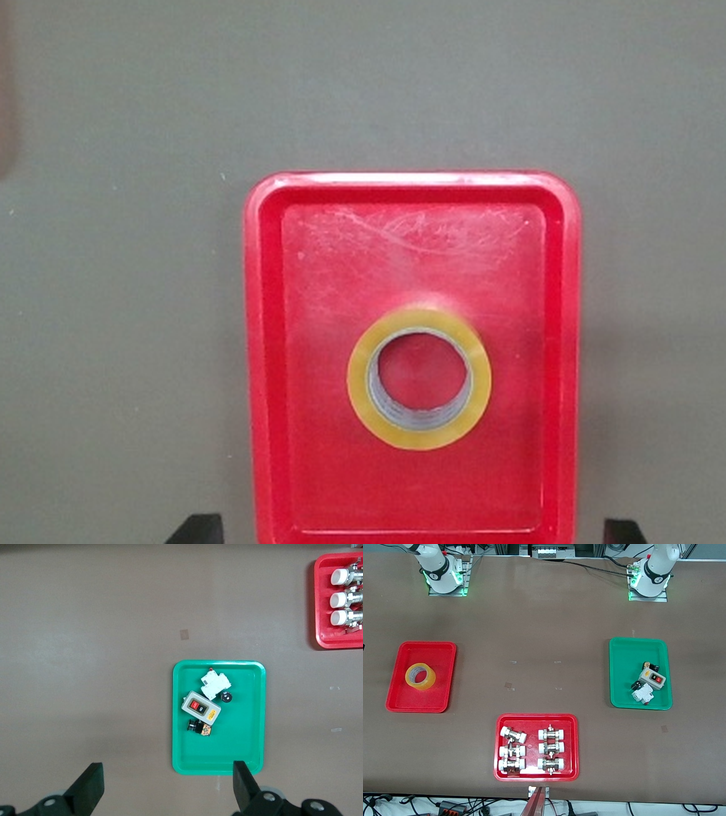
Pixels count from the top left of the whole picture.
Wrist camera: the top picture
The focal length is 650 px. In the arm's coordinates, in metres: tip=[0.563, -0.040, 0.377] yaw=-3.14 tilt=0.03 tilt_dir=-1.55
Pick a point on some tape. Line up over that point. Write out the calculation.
Tape: at (420, 378)
Going straight down, the gripper lands at: (445, 333)
Error right in the image ≈ -0.022 m
Error up in the image ≈ -0.038 m
Image right, in the arm's axes = (cos(yaw), sin(yaw)) = (cos(-3.14), sin(-3.14)) = (-1.000, -0.002)
Image up, in the arm's axes = (-sin(yaw), cos(yaw)) = (0.002, -1.000)
Move = error right · image right + error up · image up = -0.022 · (-1.000, -0.002) + (-0.038) · (0.002, -1.000) = (0.022, 0.038) m
Target = tip + move = (0.563, -0.040) + (0.022, 0.038) = (0.585, -0.002) m
Distance to move = √(0.022² + 0.038²) = 0.044 m
Lined up before moving (within 0.02 m)? 0.044 ≥ 0.02, so no
